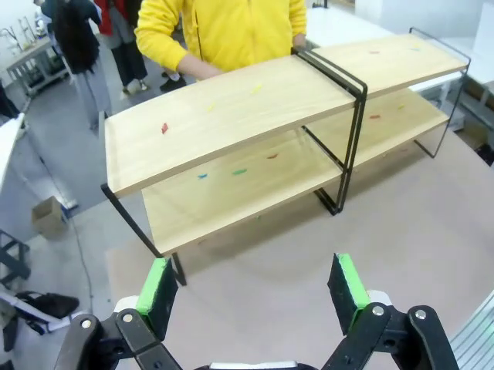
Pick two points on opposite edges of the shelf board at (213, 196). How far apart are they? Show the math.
Physical span ~ 38.8 cm
Edge pixels: (150, 224), (321, 151)
Span in pixels = sqrt((321 - 150)**2 + (224 - 151)**2) = 186 px
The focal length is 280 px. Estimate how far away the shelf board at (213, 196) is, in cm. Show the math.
Depth = focal length * physical span / span in pixels = 280 * 38.8 / 186 = 58.4 cm
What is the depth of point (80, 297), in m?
1.439
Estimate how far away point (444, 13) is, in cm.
166.3
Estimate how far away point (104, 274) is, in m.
1.539
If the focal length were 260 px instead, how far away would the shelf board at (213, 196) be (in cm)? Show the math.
Depth = focal length * physical span / span in pixels = 260 * 38.8 / 186 = 54.2 cm
